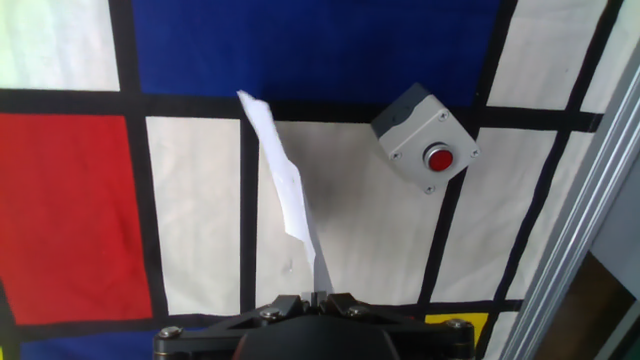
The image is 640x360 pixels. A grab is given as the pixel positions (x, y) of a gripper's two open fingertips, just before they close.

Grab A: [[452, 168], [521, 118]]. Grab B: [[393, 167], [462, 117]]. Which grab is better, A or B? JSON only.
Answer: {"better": "B", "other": "slips"}

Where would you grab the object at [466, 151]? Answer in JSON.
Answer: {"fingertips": [[398, 174], [465, 118]]}

